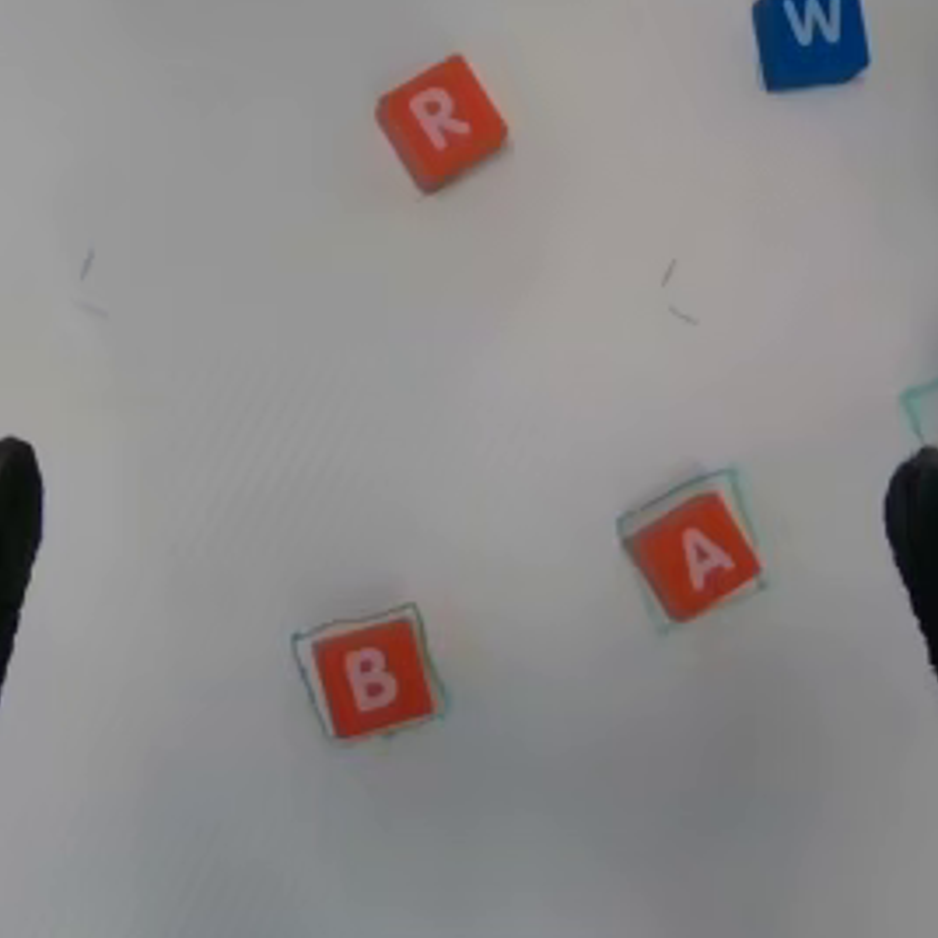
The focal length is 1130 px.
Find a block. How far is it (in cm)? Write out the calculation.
Pixel: (439, 120)
Endpoints: (396, 152), (488, 95)
Apparent size = √((488 − 396)² + (152 − 95)²) = 108 px
Real size ≈ 3.3 cm
Depth = focal length × real size / apparent size = 1130 × 3.3 / 108 = 34.5 cm
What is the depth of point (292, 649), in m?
0.35
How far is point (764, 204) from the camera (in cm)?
37.0
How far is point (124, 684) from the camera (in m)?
0.34
